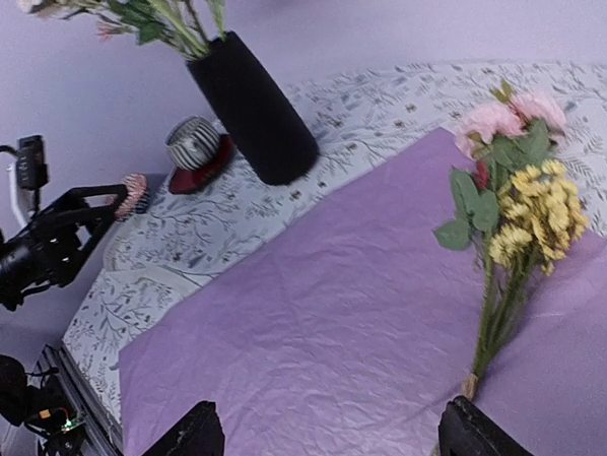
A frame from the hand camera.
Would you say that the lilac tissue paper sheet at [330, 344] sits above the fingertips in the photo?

Yes.

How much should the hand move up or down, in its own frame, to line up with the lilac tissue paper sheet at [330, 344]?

It's 12.7 centimetres down.

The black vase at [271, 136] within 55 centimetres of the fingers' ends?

Yes

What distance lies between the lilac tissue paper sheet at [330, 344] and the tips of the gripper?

Around 21.6 centimetres, I'd say.

